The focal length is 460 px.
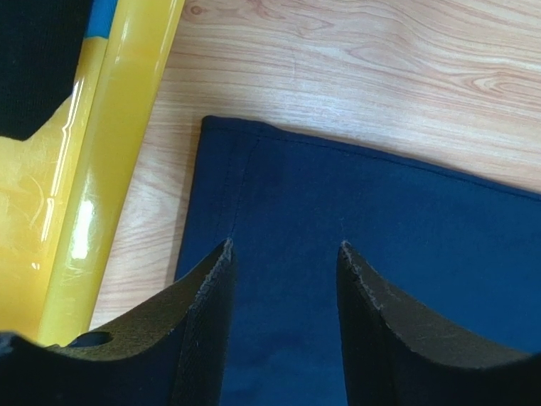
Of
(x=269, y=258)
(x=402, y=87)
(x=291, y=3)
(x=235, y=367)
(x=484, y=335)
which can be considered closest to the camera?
(x=291, y=3)

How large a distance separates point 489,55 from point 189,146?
0.120 m

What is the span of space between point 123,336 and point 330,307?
15.0 cm

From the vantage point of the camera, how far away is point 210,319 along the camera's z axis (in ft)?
0.326

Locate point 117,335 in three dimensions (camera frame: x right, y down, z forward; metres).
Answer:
(-0.025, 0.022, 0.076)

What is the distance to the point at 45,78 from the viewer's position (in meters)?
0.128

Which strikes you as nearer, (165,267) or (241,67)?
(241,67)

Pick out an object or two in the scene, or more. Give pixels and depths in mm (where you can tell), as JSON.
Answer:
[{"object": "navy t-shirt", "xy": [467, 274], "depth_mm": 221}, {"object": "yellow bin", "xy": [114, 125]}]

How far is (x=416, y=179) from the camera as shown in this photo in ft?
0.630

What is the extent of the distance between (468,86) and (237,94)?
9.1 centimetres

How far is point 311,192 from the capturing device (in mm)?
186

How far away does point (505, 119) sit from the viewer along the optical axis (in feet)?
0.617

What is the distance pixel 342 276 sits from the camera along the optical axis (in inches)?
5.04

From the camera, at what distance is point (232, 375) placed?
0.219 meters

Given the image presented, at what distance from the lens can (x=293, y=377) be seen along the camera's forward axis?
0.228 m

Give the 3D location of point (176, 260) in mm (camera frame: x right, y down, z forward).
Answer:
(-38, 23, 189)

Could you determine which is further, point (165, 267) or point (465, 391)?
point (165, 267)

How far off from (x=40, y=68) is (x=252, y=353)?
0.150 metres
